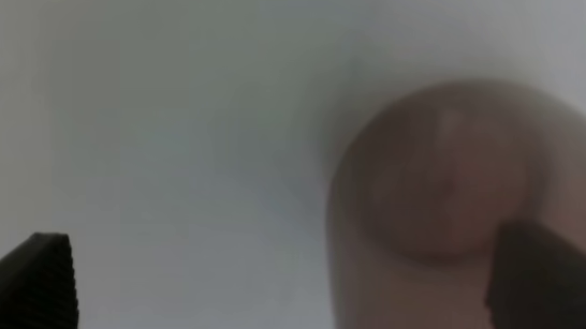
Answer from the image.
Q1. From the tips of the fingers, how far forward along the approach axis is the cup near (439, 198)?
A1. Approx. 1.6 in

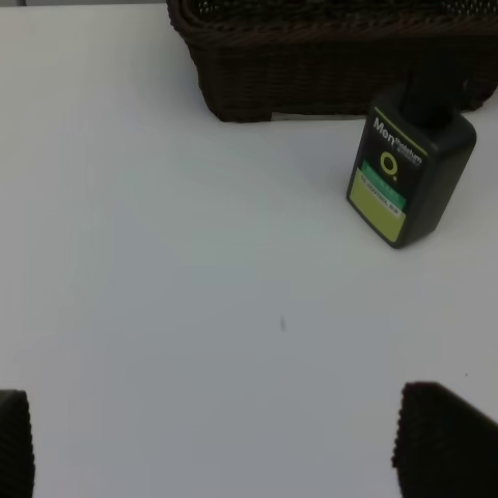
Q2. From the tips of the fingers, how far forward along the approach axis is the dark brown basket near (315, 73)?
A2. Approx. 15.3 in

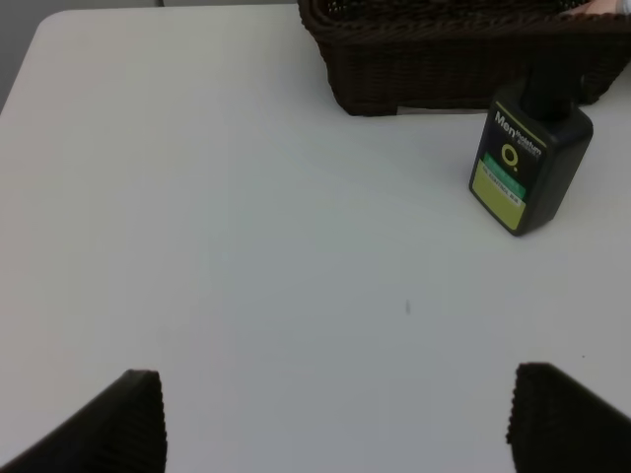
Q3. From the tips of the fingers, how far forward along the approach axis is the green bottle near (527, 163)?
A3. Approx. 10.6 in

